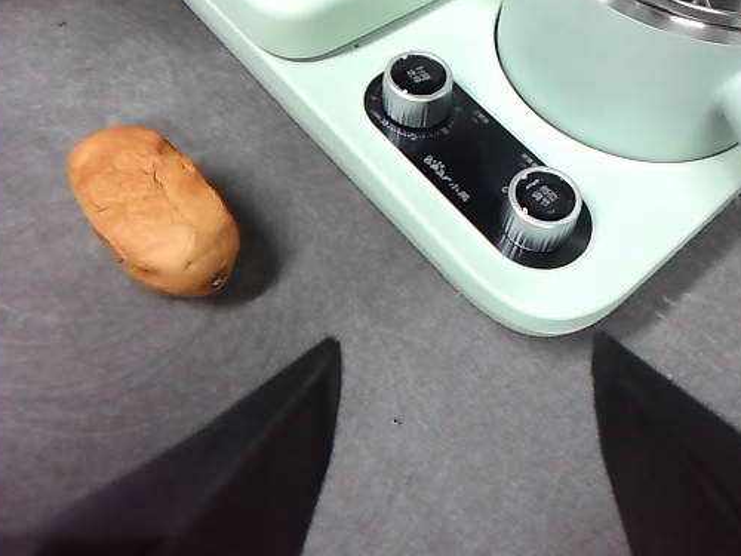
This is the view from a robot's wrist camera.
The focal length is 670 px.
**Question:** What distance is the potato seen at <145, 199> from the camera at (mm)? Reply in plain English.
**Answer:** The camera sees the potato seen at <145, 199> at a depth of 294 mm.

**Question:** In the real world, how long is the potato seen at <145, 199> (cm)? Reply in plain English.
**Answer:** The length of the potato seen at <145, 199> is about 9.1 cm.

